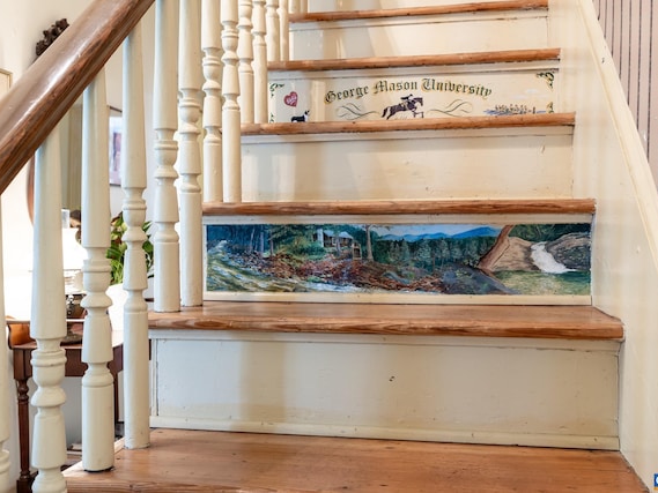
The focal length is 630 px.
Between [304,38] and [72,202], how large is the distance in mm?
1523

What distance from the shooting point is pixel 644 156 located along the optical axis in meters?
1.03

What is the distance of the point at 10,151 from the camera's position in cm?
74

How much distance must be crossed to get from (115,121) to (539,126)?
2.80 metres

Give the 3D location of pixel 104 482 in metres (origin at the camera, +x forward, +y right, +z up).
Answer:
(0.91, -0.33, -0.34)

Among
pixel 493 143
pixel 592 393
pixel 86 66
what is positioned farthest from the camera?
pixel 493 143

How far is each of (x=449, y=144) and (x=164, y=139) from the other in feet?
2.36

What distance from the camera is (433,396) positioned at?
1.10m

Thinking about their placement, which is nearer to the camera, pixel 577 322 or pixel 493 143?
pixel 577 322

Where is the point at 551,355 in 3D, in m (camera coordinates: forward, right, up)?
(1.06, 0.38, -0.18)

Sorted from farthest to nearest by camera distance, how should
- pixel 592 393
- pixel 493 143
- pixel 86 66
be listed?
pixel 493 143 → pixel 592 393 → pixel 86 66

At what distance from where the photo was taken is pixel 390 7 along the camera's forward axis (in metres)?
2.25

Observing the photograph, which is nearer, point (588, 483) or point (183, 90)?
point (588, 483)

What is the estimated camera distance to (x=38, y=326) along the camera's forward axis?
84cm

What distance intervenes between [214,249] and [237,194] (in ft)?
0.55

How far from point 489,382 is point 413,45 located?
1.31 metres

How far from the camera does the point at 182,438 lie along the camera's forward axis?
1111 millimetres

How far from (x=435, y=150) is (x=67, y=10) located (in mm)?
2450

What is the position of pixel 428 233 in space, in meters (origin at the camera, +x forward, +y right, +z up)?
(1.32, 0.21, 0.03)

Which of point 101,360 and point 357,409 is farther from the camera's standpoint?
point 357,409

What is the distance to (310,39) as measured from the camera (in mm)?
2080

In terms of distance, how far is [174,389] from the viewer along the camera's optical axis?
46.3 inches

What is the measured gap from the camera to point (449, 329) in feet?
3.45
